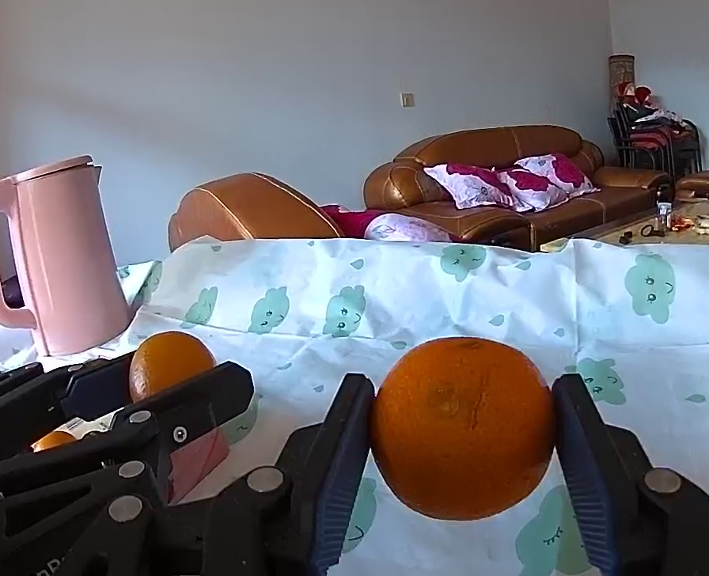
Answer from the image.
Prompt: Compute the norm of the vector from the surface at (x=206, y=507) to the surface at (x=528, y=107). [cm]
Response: 393.8 centimeters

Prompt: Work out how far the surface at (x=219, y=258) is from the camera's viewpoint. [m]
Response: 0.584 meters

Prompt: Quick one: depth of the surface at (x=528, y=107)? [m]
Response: 3.468 meters

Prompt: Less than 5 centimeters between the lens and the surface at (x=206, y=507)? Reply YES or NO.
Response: NO

